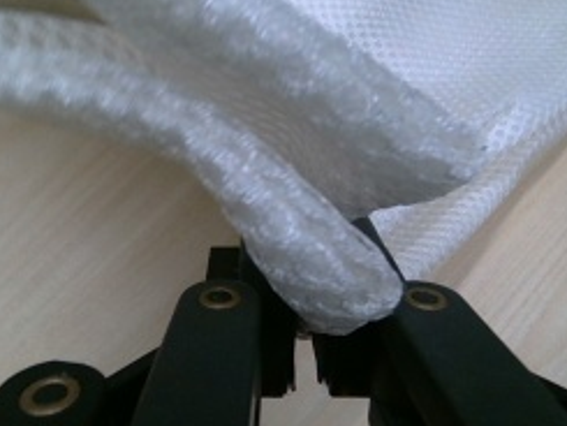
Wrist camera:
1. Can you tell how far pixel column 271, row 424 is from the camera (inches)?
6.1
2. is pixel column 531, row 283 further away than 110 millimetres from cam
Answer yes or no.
yes
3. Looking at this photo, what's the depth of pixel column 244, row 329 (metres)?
0.068
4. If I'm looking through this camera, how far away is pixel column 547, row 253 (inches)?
7.1
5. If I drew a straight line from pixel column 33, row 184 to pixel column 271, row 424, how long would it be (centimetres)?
11.5
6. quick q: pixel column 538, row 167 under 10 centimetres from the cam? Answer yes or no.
no
